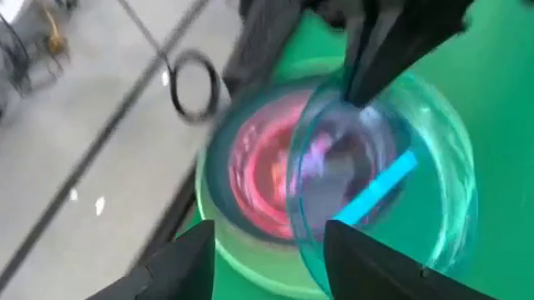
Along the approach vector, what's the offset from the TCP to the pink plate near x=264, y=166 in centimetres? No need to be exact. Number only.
25
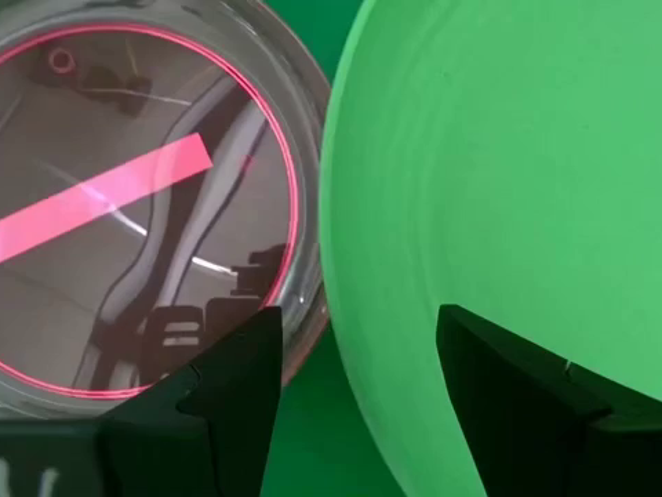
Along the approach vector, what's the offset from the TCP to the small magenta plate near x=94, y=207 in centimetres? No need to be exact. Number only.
4
